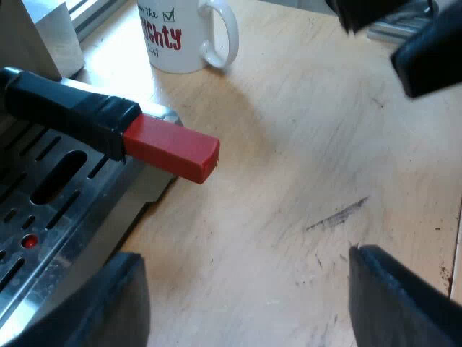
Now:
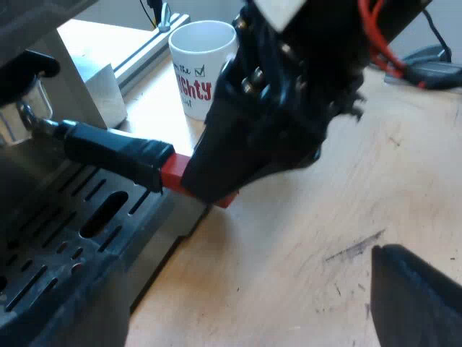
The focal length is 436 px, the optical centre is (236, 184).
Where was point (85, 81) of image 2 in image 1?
[35, 22]
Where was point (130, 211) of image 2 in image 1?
[89, 174]
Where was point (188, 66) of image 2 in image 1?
[155, 9]
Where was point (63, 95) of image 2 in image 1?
[8, 37]
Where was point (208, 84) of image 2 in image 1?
[178, 31]
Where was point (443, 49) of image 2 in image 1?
[429, 6]
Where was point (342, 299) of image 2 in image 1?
[323, 271]
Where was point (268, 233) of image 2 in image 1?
[244, 200]
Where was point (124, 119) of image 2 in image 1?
[81, 68]
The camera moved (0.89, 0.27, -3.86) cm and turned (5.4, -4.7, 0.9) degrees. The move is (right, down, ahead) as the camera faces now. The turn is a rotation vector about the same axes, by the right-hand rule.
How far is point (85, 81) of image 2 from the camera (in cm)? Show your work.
Same point in image 1: (35, 22)
Lens distortion: small
Corrected for the turn = (35, 22) rotated by (-5.4, 4.7, -0.9) degrees = (80, 74)
Shift in y = 74 - 81 = -7 px, too small to triangulate
Depth ≈ 48.9 cm
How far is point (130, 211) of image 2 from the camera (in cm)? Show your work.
Same point in image 1: (89, 174)
Lens distortion: small
Corrected for the turn = (89, 174) rotated by (-5.4, 4.7, -0.9) degrees = (128, 217)
Shift in y = 217 - 211 = 6 px, too small to triangulate
Depth ≈ 37.9 cm
